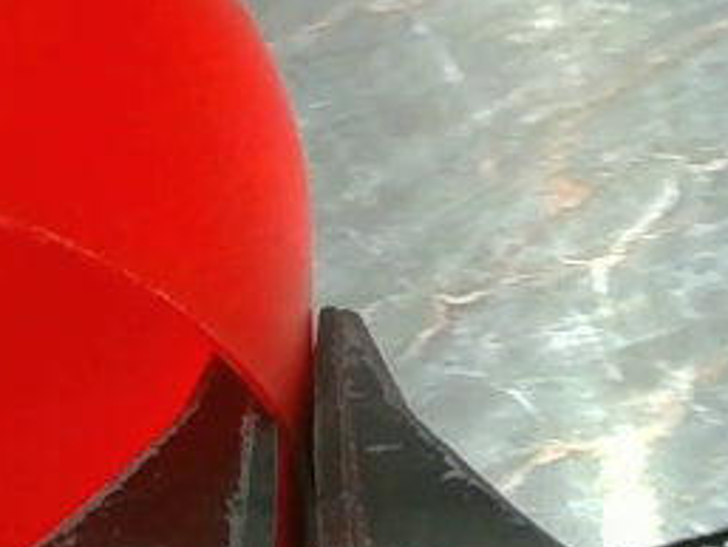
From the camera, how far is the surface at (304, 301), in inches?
I'd say 5 in.
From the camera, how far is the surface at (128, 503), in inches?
I'd say 4 in.
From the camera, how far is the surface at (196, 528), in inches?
I'd say 3 in.
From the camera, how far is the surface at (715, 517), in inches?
I'd say 16 in.
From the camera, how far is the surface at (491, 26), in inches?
I'd say 13 in.
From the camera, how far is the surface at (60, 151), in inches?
I'd say 4 in.
